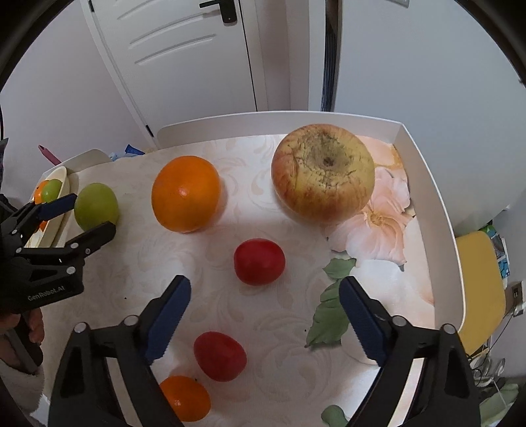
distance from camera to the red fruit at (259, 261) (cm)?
12.1
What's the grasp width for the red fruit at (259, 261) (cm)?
3.3
